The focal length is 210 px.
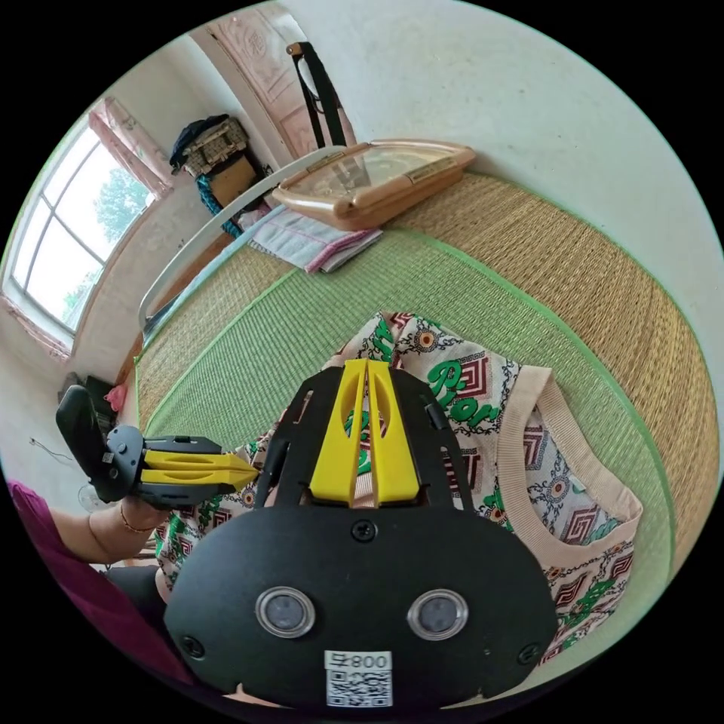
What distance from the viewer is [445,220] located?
0.907 ft

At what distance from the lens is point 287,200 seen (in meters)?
0.34

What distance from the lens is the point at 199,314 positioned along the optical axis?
1.380 ft

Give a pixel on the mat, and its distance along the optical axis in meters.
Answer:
[317, 317], 0.282 meters

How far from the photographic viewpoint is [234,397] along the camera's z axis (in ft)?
0.92

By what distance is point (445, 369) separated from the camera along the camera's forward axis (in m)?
0.19

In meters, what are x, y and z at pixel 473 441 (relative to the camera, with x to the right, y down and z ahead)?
(0.099, 0.064, 0.163)

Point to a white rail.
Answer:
(196,249)

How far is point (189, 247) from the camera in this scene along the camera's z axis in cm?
45.6

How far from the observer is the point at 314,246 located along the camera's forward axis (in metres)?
0.31

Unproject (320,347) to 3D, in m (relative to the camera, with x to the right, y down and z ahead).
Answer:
(-0.048, -0.026, 0.260)

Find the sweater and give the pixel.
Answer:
(467, 392)

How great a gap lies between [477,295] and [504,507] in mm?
218

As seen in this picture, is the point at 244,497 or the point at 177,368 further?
the point at 177,368

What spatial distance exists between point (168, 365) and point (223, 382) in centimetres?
26.9

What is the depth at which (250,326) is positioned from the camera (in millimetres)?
327

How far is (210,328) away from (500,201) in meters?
0.62

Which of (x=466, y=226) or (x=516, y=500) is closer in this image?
(x=516, y=500)

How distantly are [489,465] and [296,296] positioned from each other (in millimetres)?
329

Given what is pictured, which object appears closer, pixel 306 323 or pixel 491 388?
pixel 491 388
